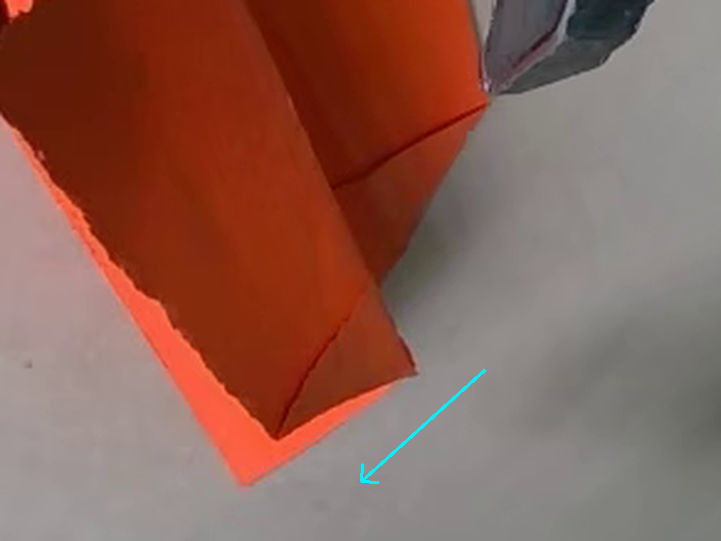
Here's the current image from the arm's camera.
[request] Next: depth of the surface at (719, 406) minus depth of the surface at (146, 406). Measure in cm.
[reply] About 12.5 cm
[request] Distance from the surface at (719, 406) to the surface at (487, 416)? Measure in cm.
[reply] About 9.9 cm
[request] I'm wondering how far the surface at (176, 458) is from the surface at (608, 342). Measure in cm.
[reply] About 11.8 cm
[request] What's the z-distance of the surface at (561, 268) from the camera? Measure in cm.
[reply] About 22.4 cm
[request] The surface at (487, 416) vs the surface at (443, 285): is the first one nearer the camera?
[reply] No
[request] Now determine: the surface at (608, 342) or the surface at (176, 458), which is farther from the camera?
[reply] The surface at (608, 342)
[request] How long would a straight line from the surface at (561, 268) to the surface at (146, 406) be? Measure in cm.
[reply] About 9.8 cm
